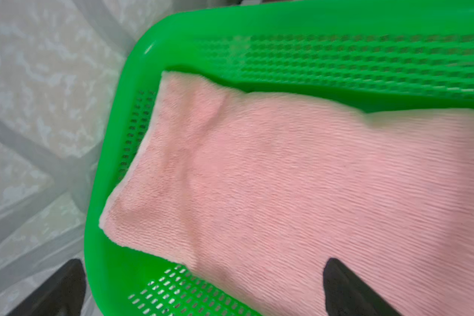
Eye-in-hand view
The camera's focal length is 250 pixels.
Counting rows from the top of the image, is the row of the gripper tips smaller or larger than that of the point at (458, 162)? larger
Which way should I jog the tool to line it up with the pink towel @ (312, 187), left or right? right
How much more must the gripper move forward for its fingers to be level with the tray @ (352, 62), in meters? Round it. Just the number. 0.13
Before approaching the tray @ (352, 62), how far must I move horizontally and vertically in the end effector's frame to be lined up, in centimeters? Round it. right: 11 and up: 5
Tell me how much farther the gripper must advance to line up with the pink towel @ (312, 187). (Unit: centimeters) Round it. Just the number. 10
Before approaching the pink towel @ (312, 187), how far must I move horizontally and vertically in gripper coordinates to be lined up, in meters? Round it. right: 0.09 and down: 0.04
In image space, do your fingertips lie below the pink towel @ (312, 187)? yes
